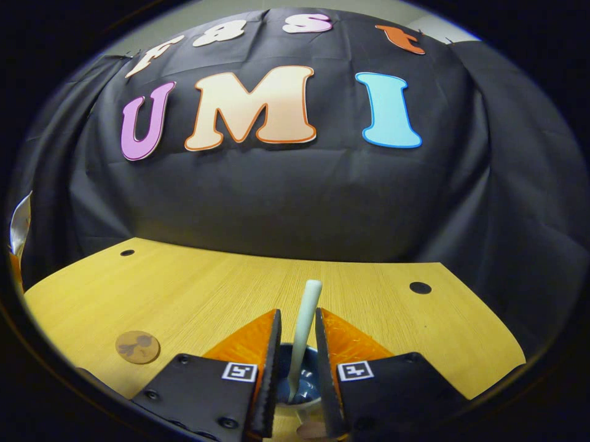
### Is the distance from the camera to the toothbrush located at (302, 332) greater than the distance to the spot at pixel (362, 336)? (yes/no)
yes

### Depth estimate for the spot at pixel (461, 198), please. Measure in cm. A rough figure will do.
45 cm

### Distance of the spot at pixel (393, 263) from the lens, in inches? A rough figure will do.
20 in

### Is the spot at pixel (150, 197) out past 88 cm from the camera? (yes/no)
no

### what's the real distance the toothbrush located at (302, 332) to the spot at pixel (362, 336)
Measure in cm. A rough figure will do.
5 cm

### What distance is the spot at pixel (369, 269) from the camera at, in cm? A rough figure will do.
46 cm

